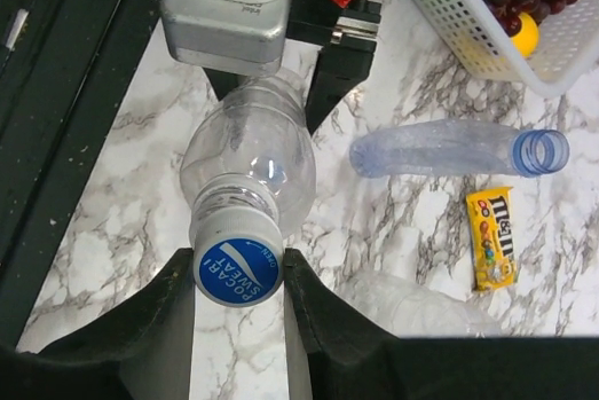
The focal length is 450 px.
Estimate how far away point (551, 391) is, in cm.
3.2
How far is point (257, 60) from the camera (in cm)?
15.2
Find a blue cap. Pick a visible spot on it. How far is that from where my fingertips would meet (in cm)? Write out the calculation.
Where the fingertips would meet: at (241, 260), depth: about 14.9 cm
Blue cap: at (540, 151), depth: about 28.9 cm
Forward = object depth - fingertip depth = 28.9 - 14.9 = 14.0 cm
Right of the fingertips: about 18.8 cm
Down from the fingertips: about -5.1 cm
Distance = sqrt(forward^2 + right^2 + down^2) = sqrt(14.0^2 + 18.8^2 + (-5.1)^2) = 24.0 cm
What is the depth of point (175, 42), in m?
0.152
